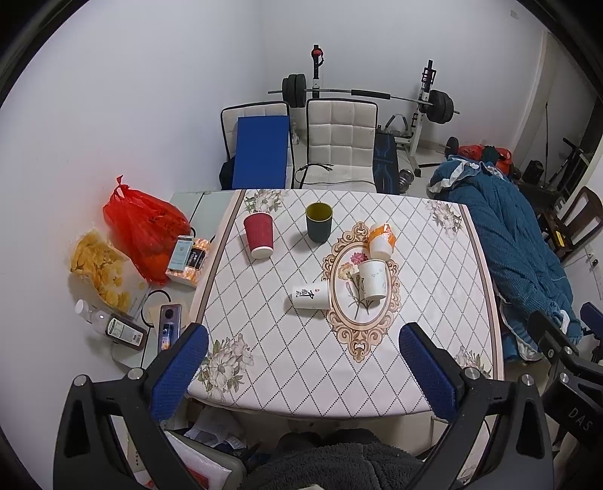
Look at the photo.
Need depth of pixel <266, 343> from the camera. (Unit: centimetres)
52.0 cm
How far apart are the red plastic bag @ <140, 226> and the phone @ <169, 327> in real space, point to point, in centimetres?
29.1 cm
I'd like the distance from the camera to the dark green cup @ <319, 221>. (Unit: centimetres)
57.4 cm
Which has the larger distance to the camera, pixel <444, 152> or the phone @ <169, 327>?
Pixel <444, 152>
Let me know whether the white flowered cup @ <372, 279> is farther from the camera than 41 cm.
Yep
How far is the patterned tablecloth @ <433, 302> located from the orange-and-white cup @ <381, 241>, in centimetres?
22.1 cm
